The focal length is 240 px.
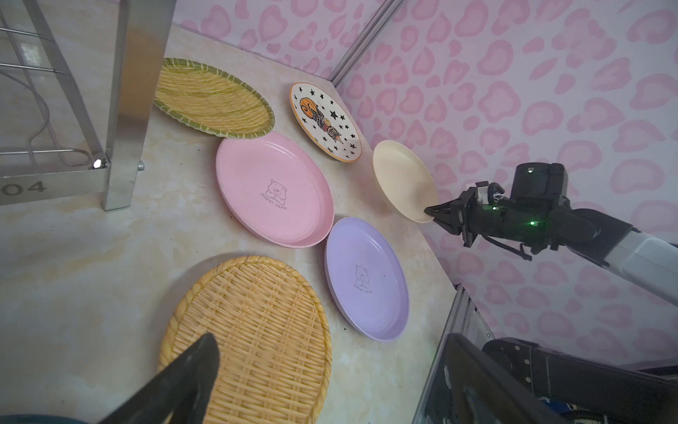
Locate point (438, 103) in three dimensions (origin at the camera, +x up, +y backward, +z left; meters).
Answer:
(0.284, -0.662, -0.299)

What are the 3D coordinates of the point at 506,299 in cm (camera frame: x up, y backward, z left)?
(-22.7, -65.6, -48.8)

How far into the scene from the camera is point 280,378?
0.24 m

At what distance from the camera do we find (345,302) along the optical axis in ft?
1.21

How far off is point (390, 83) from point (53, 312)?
0.80m

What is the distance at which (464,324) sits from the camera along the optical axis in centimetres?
59.5

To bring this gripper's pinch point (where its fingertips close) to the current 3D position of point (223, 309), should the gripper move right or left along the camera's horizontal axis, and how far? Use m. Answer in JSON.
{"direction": "left", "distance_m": 0.109}

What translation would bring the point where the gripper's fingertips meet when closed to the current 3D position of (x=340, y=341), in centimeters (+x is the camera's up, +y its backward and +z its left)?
(-11.8, -23.4, -1.2)

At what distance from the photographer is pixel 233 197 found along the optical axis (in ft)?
1.03

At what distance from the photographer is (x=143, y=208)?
0.25 metres

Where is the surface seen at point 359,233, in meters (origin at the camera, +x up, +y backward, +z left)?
(-0.040, -0.460, -0.054)

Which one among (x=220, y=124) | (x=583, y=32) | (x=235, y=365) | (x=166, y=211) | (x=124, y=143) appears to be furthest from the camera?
(x=583, y=32)

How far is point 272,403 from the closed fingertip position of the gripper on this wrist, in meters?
0.19

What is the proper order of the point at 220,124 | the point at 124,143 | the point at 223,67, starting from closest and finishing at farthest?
the point at 124,143 → the point at 220,124 → the point at 223,67

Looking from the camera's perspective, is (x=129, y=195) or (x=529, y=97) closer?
(x=129, y=195)

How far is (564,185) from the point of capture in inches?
14.87

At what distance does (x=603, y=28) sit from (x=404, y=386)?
739 mm

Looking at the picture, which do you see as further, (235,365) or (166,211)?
(166,211)

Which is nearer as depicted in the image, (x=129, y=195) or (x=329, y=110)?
(x=129, y=195)

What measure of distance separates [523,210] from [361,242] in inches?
10.93

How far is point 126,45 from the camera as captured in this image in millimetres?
128

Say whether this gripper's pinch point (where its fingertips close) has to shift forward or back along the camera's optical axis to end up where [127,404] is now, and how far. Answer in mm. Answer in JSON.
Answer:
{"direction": "back", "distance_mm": 32}

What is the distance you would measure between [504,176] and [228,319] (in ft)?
2.26

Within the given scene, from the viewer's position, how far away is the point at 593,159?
51.1 centimetres

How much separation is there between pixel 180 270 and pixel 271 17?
54.1 cm

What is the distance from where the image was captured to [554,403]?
36.4 cm

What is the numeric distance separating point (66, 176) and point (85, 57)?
0.700 ft
